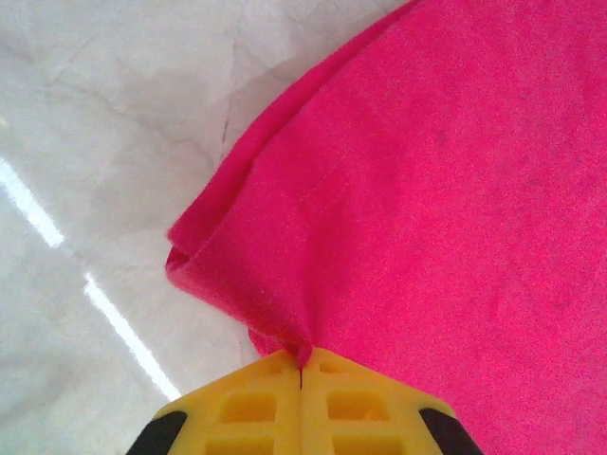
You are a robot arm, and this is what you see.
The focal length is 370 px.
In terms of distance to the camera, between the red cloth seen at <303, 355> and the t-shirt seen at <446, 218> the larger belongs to the t-shirt.
